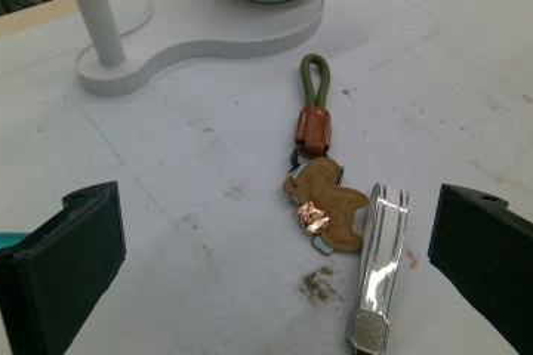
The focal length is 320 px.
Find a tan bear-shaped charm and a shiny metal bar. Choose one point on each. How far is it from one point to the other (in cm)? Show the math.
Tan bear-shaped charm: at (326, 200), depth ≈ 18.7 cm
Shiny metal bar: at (381, 252), depth ≈ 16.2 cm
Offset in the image plane ≈ 3.2 cm
Depth offset = 18.7 - 16.2 = 2.5 cm
Total distance = √(offset in the image plane² + depth offset²) = √(3.2² + 2.5²) = 4.1 cm
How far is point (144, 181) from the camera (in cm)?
20.4
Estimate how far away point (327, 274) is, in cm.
17.2
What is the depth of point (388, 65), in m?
0.275
